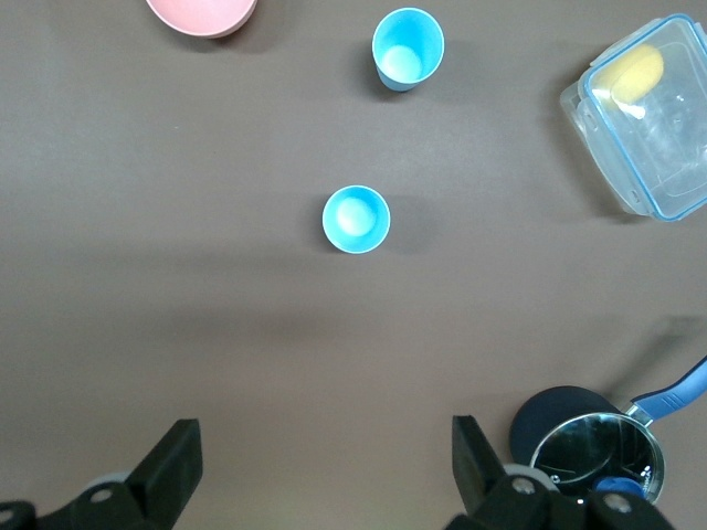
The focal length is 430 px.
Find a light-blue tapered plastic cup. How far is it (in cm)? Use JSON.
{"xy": [409, 38], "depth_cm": 51.5}
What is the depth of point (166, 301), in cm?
58.6
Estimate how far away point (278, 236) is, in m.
0.572
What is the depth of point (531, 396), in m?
0.607
